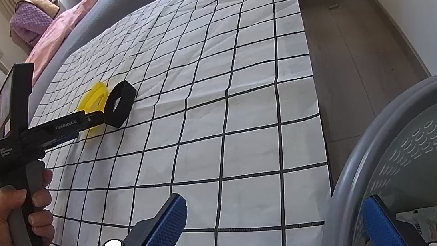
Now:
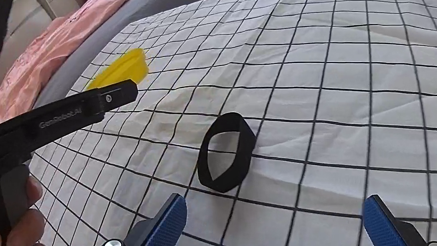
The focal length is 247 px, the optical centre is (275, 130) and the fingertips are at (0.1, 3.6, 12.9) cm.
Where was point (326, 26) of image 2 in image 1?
[190, 11]
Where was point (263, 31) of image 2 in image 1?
[152, 29]
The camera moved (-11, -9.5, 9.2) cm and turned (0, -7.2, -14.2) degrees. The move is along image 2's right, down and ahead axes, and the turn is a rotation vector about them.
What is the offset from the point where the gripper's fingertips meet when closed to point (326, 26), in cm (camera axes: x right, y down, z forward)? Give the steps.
In image 1: (190, 11)
Lens distortion: too large to triangulate
Depth ≈ 29.0 cm
Right of the camera ≈ 6.5 cm
Down from the camera ≈ -13.1 cm
Offset = (right, down, depth) − fingertips = (6.5, -13.1, 29.0) − (0.1, 3.6, 12.9) = (6.4, -16.7, 16.1) cm
If I closed now, would that point be between the fingertips? no
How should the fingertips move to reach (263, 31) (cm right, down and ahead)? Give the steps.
In image 1: (152, 29)
Lens distortion: too large to triangulate
Depth ≈ 31.7 cm
Right of the camera ≈ -1.6 cm
Down from the camera ≈ -13.4 cm
Offset = (right, down, depth) − fingertips = (-1.6, -13.4, 31.7) − (0.1, 3.6, 12.9) = (-1.7, -17.0, 18.8) cm
If I closed now, would that point be between the fingertips? no
